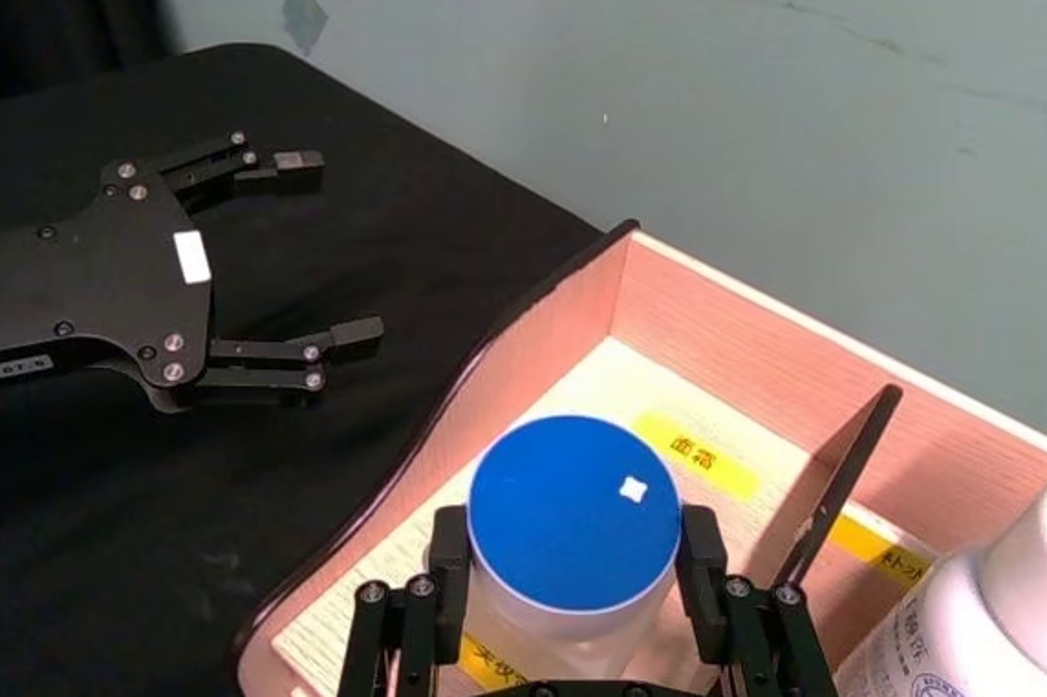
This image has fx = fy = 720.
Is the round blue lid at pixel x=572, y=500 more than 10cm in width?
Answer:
No
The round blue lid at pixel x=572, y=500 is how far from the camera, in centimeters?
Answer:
15.4cm
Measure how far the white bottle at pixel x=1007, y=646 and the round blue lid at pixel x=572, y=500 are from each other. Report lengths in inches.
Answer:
3.4in
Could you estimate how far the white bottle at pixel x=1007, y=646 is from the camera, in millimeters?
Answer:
135mm
